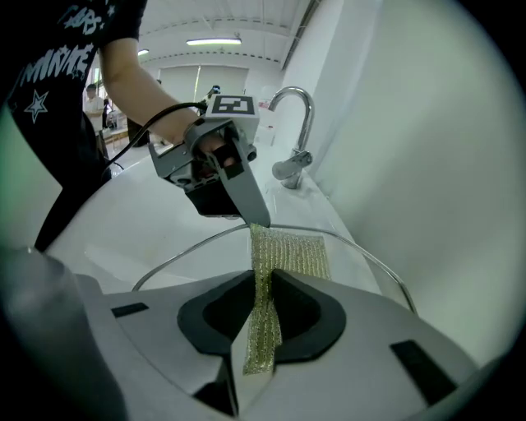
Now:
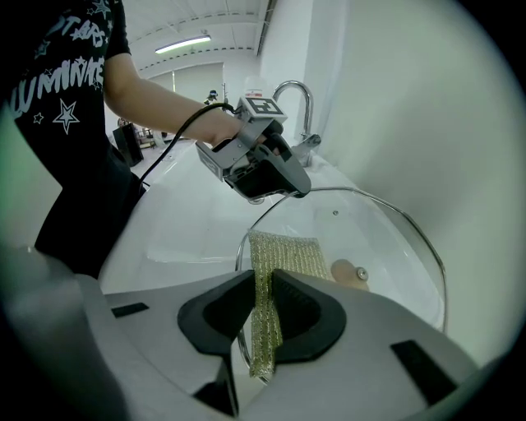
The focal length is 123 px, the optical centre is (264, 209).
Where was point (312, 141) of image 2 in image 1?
[305, 160]
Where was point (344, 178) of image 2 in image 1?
[332, 210]
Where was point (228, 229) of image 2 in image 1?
[187, 241]
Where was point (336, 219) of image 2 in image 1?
hidden
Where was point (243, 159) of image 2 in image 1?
[185, 169]
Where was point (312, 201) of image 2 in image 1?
hidden
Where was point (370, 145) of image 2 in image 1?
[373, 178]
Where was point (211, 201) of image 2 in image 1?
[182, 205]
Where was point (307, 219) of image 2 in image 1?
hidden
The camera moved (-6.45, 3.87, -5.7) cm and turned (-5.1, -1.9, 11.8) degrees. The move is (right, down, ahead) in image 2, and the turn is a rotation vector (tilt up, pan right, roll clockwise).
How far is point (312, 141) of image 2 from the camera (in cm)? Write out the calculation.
Match in image 1: (305, 160)
Lens distortion: too large to triangulate
Depth ≈ 28.4 cm
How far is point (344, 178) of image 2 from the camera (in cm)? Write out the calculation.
Match in image 1: (332, 210)
Lens distortion: too large to triangulate
Depth ≈ 29.2 cm
